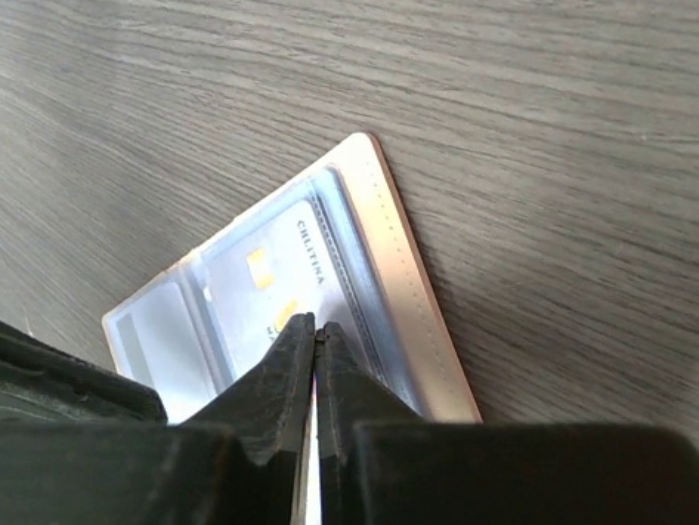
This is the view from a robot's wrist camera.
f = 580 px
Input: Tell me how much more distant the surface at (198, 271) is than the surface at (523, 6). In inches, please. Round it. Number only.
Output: 3
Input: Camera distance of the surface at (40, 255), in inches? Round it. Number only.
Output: 11
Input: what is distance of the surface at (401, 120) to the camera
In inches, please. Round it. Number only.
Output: 6
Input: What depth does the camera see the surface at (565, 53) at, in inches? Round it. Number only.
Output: 5
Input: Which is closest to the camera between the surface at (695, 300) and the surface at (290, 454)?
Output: surface at (290, 454)
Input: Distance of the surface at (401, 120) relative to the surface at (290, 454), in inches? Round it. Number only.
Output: 4
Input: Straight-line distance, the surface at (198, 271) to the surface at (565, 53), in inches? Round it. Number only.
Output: 5
